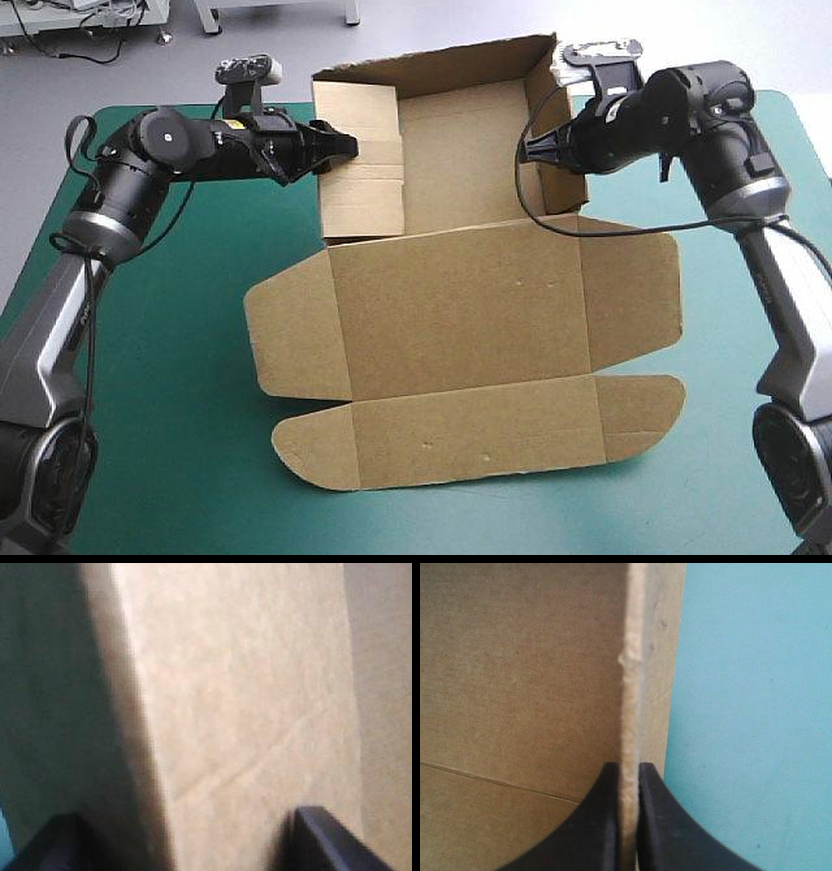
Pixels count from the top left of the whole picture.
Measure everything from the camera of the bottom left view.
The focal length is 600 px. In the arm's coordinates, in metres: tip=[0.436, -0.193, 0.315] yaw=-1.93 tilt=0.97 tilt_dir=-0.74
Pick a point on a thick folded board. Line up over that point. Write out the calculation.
Thick folded board: pixel (225, 652)
Spot straight below the gripper: (191, 854)
Gap right in the image: about -0.007 m (measured parallel to the ground, though from here the point appears right of the landing spot)
Gap up in the image: about 0.029 m
Image right, in the arm's axes = (cos(yaw), sin(yaw)) = (cos(-1.93), sin(-1.93)) = (-0.352, -0.936)
Image up, in the arm's axes = (-sin(yaw), cos(yaw)) = (0.936, -0.352)
Move = gap right * image right + gap up * image up = -0.007 * (-0.352, -0.936) + 0.029 * (0.936, -0.352) = (0.030, -0.004) m
Goal = tip + move = (0.436, -0.193) + (0.030, -0.004) = (0.466, -0.197) m
Distance to move = sqrt(0.030^2 + (-0.004)^2) = 0.030 m
Lined up before moving (within 0.02 m)? 0.030 >= 0.02, so no
